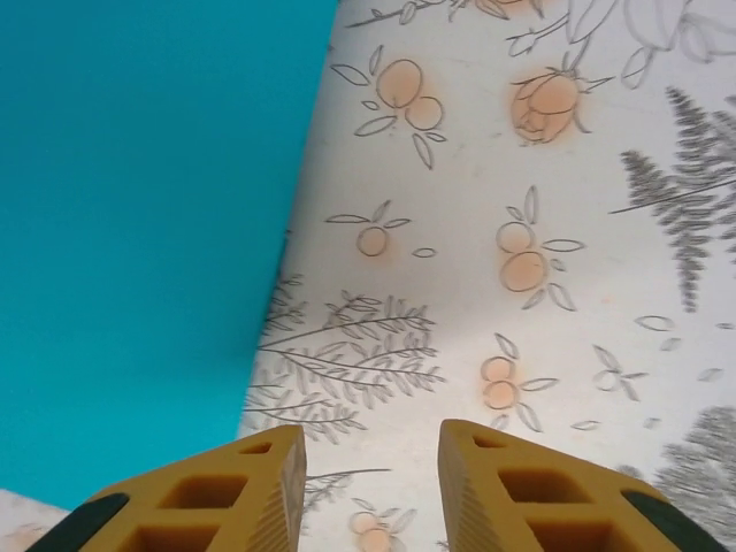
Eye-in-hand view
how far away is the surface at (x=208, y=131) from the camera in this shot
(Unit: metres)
0.122
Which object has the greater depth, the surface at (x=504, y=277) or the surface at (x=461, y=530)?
surface at (x=504, y=277)
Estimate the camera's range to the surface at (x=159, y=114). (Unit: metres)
0.122
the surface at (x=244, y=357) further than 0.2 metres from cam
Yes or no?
no
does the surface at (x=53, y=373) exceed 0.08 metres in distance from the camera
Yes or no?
yes
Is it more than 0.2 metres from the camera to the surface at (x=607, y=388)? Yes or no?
no
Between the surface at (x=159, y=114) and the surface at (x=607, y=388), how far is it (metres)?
0.149
